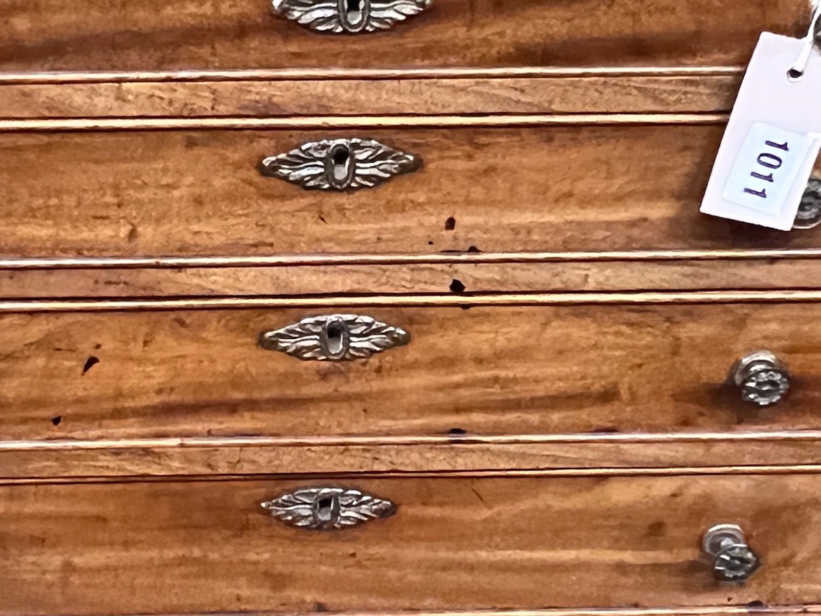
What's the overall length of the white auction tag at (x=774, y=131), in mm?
73 millimetres
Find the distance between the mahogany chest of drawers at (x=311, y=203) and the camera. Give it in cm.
88.4 centimetres
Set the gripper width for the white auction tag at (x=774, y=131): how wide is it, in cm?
3.5 centimetres
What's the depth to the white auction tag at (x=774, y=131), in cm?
86.5 centimetres
